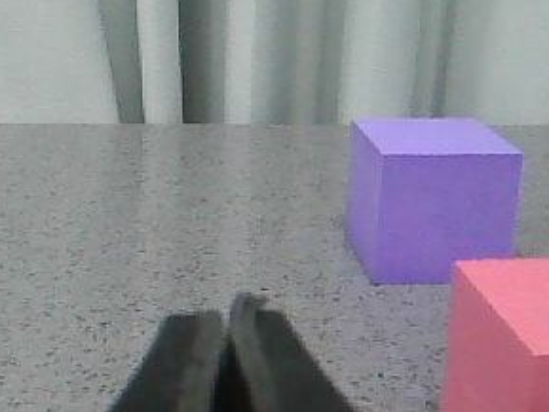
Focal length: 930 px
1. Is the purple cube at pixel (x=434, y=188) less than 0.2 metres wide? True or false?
true
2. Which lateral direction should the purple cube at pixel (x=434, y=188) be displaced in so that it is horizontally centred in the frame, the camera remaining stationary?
left
